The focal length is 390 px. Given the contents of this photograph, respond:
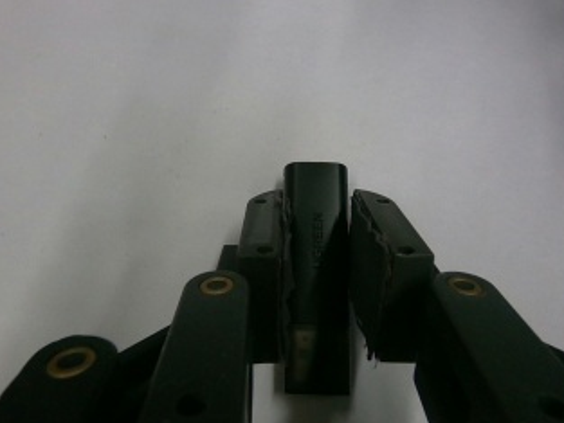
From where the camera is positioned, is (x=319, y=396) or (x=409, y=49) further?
(x=409, y=49)

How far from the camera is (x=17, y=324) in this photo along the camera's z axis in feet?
0.335

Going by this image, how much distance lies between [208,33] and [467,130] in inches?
3.89

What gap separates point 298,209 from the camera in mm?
92

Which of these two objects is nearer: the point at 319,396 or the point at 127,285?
the point at 319,396

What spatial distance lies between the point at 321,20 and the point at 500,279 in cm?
11.0

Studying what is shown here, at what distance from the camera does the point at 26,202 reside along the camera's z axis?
0.117 m

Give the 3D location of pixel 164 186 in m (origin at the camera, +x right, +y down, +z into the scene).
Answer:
(-0.036, -0.008, 0.119)

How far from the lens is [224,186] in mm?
119

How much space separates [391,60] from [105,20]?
0.358ft

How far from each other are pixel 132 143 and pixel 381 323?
95 millimetres

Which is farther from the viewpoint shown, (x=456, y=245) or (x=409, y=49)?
(x=409, y=49)

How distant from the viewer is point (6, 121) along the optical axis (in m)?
0.130

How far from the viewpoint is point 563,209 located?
0.117 m

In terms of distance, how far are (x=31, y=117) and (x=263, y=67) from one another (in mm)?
80

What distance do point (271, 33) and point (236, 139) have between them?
1.92 inches

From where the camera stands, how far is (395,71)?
138mm

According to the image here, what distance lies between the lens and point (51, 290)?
106 mm

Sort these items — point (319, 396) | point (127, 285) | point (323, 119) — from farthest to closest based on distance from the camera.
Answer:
point (323, 119), point (127, 285), point (319, 396)

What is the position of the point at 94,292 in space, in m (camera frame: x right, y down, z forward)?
(-0.051, 0.022, 0.106)

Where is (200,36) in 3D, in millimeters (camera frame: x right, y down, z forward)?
(-30, -65, 145)

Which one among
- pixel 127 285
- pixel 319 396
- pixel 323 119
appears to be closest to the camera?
pixel 319 396

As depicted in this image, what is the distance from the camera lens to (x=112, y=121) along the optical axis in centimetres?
12.9
